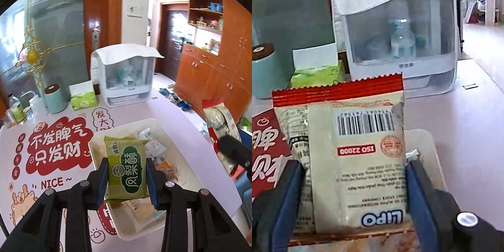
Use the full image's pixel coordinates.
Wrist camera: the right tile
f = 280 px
- Any idea how far the red-edged Lipo biscuit packet at [347, 154] is from the point at [424, 26]?
- I'd say 49.9 cm.
- Any idea how far the point at [318, 219] is from the point at [273, 10]?
- I'd say 73.0 cm.
- Any idea how far the point at [281, 218] is from the point at [421, 145]?
- I'd say 38.2 cm.
- Any idea how far the point at [483, 242] is from the point at [274, 178]?
- I'd say 48.9 cm.
